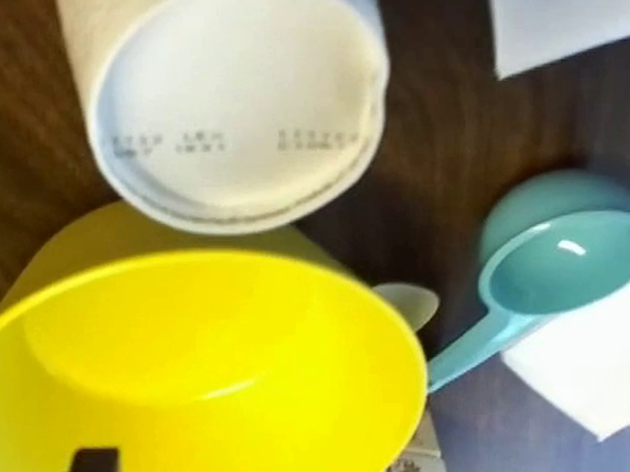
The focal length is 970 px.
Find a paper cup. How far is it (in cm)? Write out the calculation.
Pixel: (222, 27)
Edges: (76, 79), (379, 20)
Size in the image = √((379 - 76)² + (79 - 20)²) = 309 px
True size ≈ 5.8 cm
Distance = focal length × true size / size in the image = 970 × 5.8 / 309 = 18.2 cm
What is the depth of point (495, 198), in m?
0.375
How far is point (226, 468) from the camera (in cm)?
42.6
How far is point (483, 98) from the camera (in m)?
0.338
